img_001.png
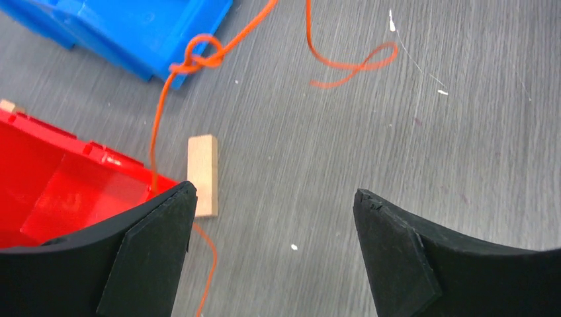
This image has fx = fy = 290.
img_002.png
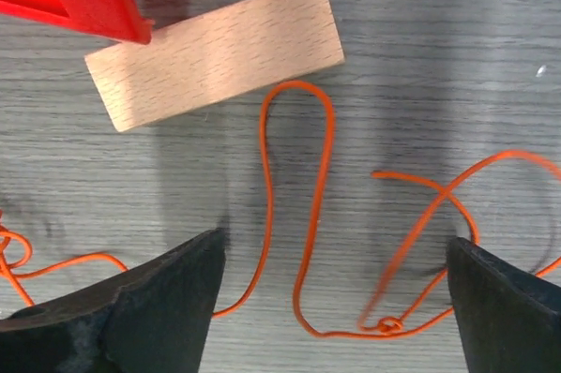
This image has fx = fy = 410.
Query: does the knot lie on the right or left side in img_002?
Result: right
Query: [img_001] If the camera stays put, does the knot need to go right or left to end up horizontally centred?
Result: right
